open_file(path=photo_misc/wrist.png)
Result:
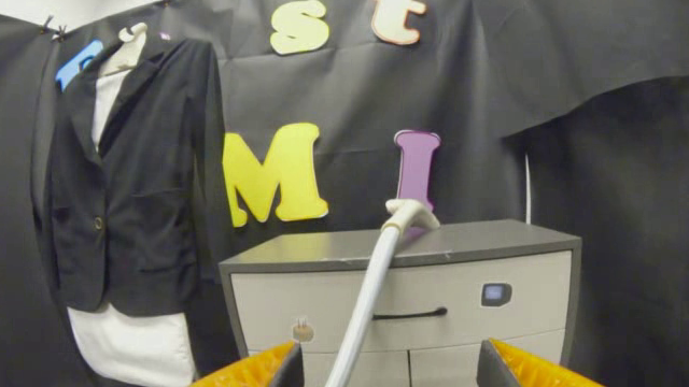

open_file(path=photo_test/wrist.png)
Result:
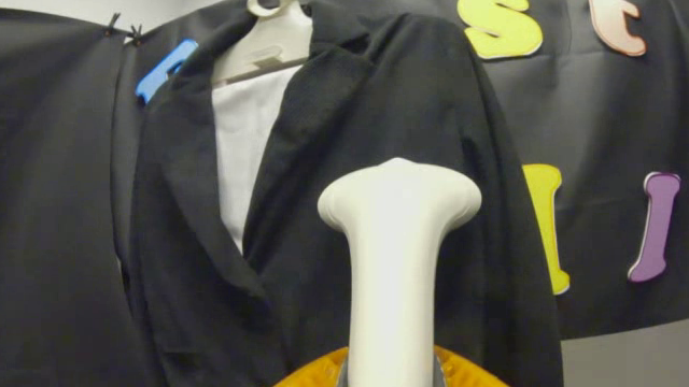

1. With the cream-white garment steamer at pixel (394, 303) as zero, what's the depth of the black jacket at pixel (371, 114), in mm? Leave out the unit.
158
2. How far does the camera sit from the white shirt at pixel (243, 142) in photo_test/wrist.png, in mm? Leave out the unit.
326
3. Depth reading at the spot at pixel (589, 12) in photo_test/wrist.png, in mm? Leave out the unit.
593
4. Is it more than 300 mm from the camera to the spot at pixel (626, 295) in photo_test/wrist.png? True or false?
True
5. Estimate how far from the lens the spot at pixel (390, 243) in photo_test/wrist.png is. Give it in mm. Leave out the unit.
144
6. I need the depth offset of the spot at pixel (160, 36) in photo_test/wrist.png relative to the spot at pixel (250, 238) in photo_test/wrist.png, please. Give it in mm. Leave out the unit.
639
